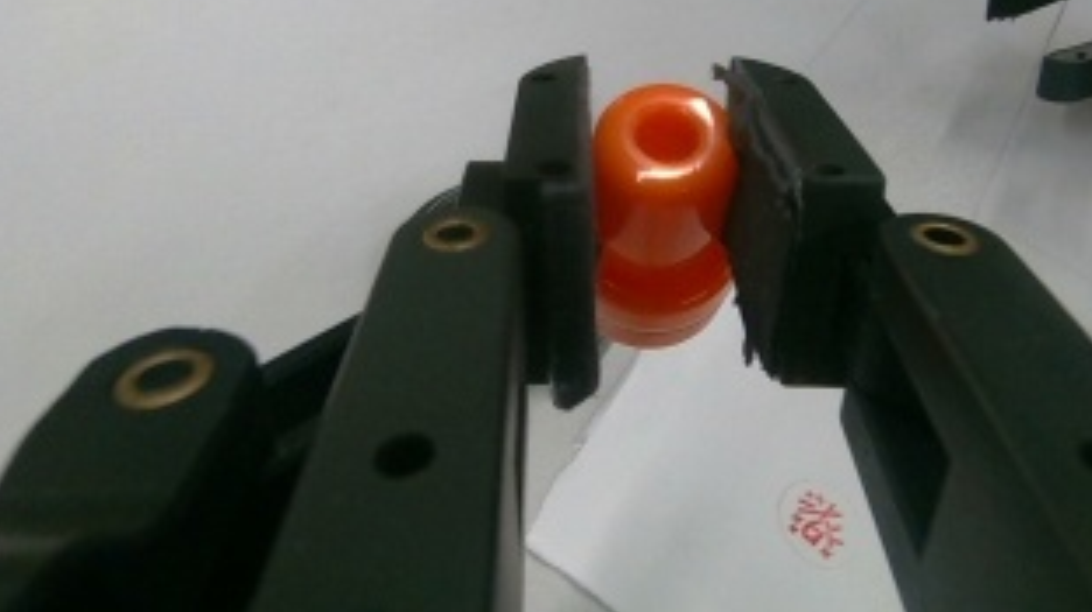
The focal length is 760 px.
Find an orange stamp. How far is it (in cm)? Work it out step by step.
Location: (666, 215)
Edges: (662, 84), (672, 343)
Size in pixels = √((672 - 662)² + (343 - 84)²) = 259 px
Actual size ≈ 3.7 cm
Depth = focal length · actual size / size in pixels = 760 · 3.7 / 259 = 10.9 cm
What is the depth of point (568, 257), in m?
0.08
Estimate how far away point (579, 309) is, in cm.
8.3
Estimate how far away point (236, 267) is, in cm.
22.3
